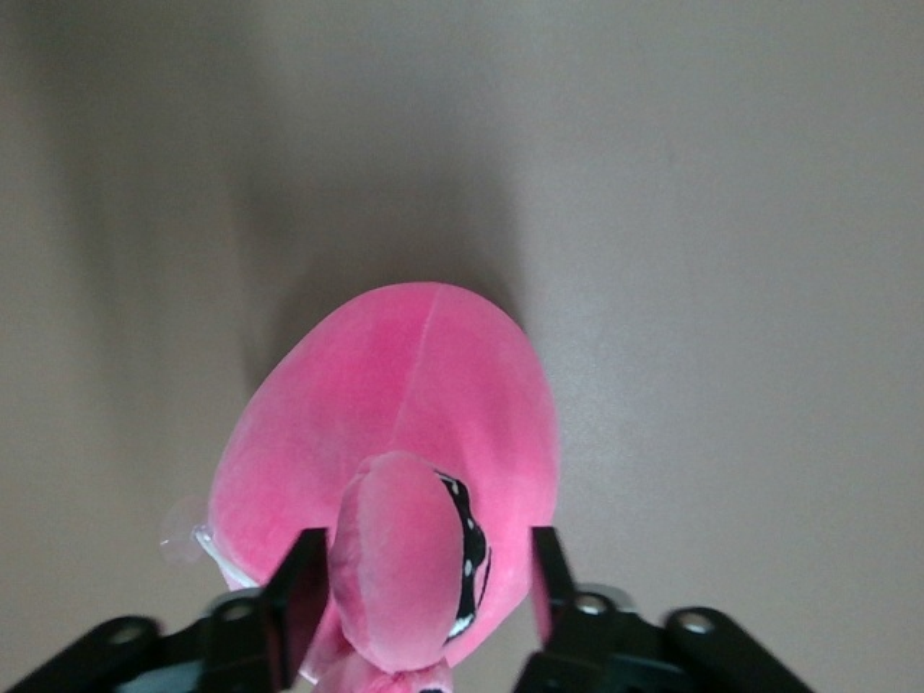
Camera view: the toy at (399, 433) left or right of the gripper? left
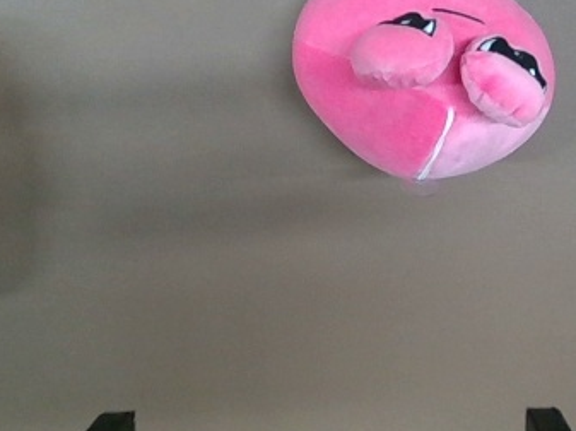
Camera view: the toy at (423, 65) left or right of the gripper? right
